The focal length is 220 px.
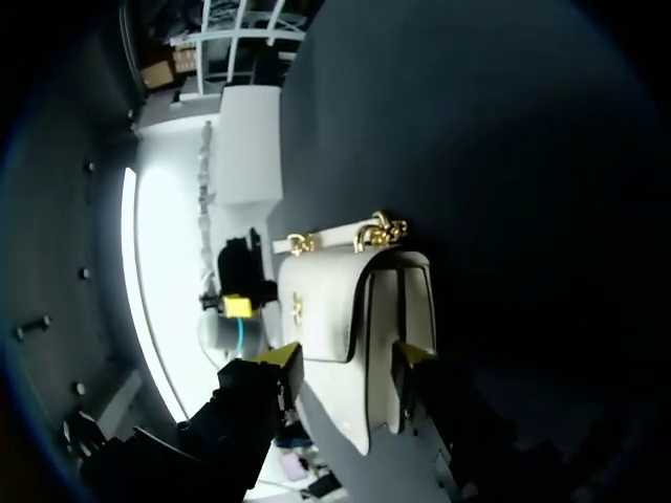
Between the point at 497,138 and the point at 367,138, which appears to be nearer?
the point at 497,138

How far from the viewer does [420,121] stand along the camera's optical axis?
111 mm

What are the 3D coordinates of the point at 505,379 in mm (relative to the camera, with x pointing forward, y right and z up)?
(81, 82, -61)

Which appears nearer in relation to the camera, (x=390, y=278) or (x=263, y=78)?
(x=390, y=278)

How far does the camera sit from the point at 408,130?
0.399ft

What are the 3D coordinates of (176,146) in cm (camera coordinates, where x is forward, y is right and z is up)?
(180.5, -201.6, 136.2)

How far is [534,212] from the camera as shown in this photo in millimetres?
66

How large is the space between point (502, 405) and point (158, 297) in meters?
2.557

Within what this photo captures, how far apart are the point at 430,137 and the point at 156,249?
2.486 m

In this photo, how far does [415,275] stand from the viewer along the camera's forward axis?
12.5 cm

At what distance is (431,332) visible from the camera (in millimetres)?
123

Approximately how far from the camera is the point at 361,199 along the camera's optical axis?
184 mm

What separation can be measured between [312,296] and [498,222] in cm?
12.2

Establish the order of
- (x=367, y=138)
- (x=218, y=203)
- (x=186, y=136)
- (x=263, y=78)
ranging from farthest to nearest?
(x=186, y=136)
(x=263, y=78)
(x=218, y=203)
(x=367, y=138)

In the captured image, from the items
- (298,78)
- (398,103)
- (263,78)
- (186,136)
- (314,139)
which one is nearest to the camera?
(398,103)

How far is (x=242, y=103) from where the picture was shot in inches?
14.78

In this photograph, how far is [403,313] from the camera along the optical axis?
126 millimetres

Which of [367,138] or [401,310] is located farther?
[367,138]

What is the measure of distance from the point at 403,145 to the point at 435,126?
0.030 metres

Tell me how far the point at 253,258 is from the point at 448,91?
0.375 metres

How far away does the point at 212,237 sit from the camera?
1.806m

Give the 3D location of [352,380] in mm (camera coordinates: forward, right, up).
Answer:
(111, 3, -67)

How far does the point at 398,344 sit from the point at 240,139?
0.486 metres
